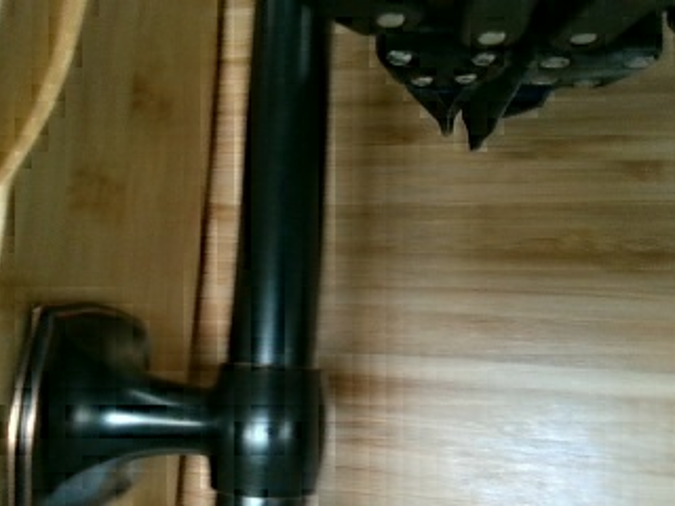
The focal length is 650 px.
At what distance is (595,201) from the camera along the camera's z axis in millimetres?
210

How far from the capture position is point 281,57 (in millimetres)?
163

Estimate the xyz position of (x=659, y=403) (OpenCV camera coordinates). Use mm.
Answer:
(97, 45, 197)

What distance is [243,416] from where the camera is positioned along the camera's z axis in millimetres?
147

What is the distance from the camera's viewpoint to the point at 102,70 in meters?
0.174

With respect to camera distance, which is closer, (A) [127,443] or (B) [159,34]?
(A) [127,443]

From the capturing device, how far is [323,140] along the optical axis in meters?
0.164

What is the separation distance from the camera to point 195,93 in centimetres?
22.6

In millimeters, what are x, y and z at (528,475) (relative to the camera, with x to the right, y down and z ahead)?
(59, 69, 203)

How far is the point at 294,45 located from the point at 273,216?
0.044 m

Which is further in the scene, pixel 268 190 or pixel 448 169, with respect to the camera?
pixel 448 169

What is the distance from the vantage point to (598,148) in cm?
21.3

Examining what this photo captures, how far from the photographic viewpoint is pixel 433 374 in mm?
214

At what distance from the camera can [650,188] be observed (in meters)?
0.207

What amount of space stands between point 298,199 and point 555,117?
0.348ft

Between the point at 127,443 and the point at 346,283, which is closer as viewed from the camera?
the point at 127,443

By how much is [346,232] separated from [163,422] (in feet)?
0.326

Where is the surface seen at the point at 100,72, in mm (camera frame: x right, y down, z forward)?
(-63, -48, 173)

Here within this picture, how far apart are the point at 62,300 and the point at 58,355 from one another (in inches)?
0.62

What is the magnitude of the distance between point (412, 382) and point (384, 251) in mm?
45
